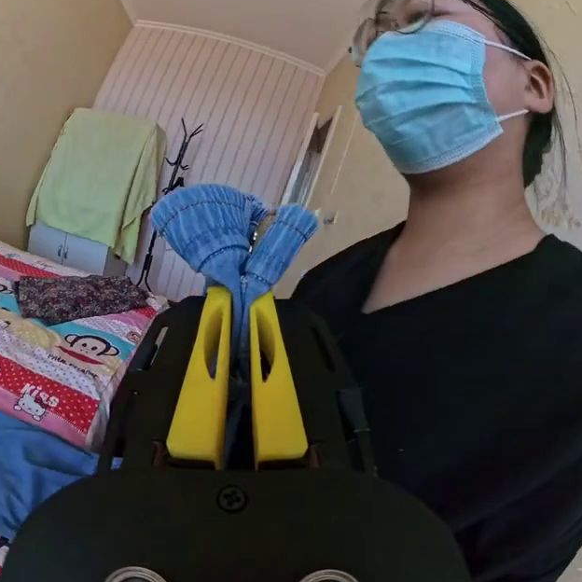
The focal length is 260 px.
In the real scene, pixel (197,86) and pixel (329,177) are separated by 1.56 m, point to point.
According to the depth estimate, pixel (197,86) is 1.78 m from the camera.
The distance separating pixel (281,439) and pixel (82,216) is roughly 2.20 m.
